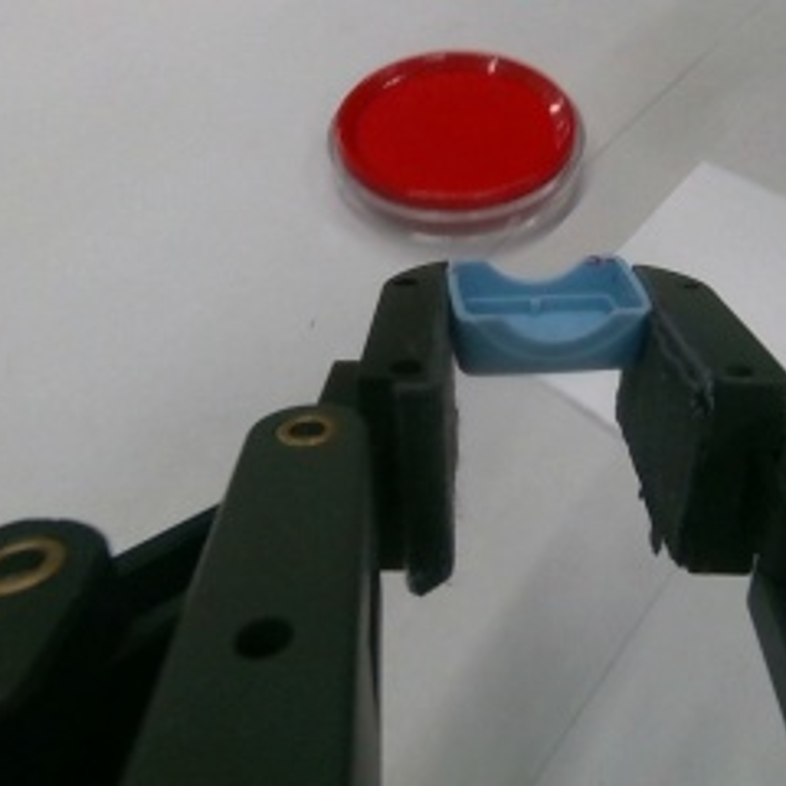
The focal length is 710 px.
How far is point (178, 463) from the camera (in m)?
0.173
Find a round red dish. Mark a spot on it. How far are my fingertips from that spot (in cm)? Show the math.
Where the fingertips would meet: at (522, 362), depth ≈ 10.8 cm
Round red dish: at (453, 126), depth ≈ 22.5 cm
Ahead = object depth − fingertip depth = 22.5 − 10.8 = 11.7 cm
Right of the fingertips ≈ -1.7 cm
Down from the fingertips ≈ -8.0 cm
Straight-line distance = √(ahead² + right² + down²) = √(11.7² + (-1.7)² + (-8.0)²) = 14.3 cm
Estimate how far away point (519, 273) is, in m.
0.208
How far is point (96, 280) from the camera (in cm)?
20.5
